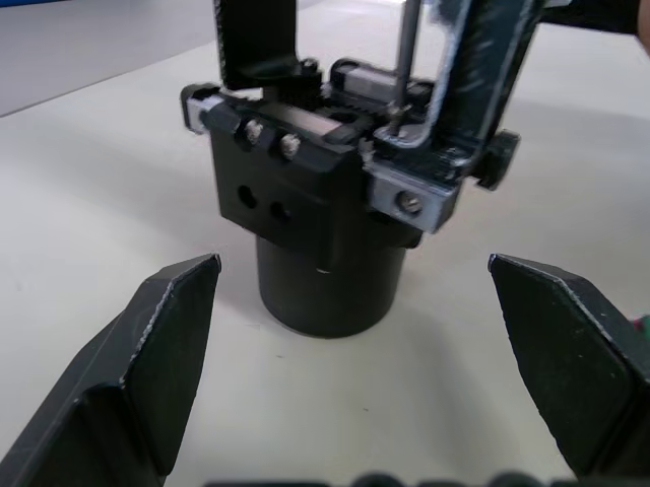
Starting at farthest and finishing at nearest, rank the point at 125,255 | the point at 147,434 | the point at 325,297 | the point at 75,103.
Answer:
1. the point at 75,103
2. the point at 125,255
3. the point at 325,297
4. the point at 147,434

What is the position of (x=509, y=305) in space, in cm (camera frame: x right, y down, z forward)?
(4.3, 1.5, 9.3)

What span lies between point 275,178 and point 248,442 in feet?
0.216

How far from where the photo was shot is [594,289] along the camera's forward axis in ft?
0.239

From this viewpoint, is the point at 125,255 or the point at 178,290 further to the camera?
the point at 125,255

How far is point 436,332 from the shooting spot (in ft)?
0.419

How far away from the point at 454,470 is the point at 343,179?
0.247ft

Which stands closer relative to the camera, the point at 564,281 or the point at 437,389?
the point at 564,281

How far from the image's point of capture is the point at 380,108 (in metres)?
0.105

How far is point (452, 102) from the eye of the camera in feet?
0.243

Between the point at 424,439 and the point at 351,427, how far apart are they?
0.73 inches

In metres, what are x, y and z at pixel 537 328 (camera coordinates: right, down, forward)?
(0.043, 0.017, 0.080)

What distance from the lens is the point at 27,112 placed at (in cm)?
23.3

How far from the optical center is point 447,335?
12.7 cm

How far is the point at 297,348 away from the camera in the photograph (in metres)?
0.121

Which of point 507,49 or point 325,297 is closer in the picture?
point 507,49

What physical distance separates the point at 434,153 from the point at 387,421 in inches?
2.77

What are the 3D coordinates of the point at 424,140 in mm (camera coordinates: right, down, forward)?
(19, -19, 76)

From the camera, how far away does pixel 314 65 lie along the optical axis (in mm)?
110

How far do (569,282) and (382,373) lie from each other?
59mm

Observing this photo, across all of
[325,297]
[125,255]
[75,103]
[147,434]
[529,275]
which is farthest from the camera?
[75,103]

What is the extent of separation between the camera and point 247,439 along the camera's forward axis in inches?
3.90

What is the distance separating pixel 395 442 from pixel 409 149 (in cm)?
7.2
